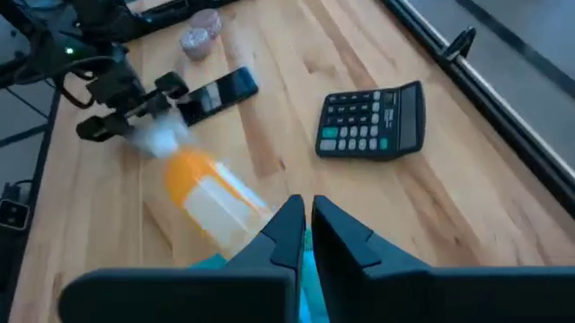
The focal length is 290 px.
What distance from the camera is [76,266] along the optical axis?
0.423 m

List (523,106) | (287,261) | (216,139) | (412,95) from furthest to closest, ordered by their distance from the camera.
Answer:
(523,106) → (216,139) → (412,95) → (287,261)

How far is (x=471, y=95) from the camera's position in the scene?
0.420 metres

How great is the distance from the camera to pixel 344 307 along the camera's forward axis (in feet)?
0.221

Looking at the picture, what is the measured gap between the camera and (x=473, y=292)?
0.114 ft

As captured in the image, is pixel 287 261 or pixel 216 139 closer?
pixel 287 261

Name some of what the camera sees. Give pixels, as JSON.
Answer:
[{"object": "bottle", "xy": [211, 193]}]

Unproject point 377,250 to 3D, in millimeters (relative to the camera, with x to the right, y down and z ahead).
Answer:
(21, 20, 65)

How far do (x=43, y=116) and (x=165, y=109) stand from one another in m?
0.340

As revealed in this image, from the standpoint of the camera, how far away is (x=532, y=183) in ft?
1.145

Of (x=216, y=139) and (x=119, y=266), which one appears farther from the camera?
(x=216, y=139)

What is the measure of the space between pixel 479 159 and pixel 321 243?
0.378 metres

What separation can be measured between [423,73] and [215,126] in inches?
13.97

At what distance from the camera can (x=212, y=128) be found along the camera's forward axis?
0.503 metres

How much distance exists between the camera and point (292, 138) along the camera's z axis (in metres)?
0.457

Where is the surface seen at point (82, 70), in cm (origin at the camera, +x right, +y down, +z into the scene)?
(-31.1, -13.8, 44.0)

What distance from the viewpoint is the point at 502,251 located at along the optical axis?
320mm

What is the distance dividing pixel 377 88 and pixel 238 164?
10.01 inches
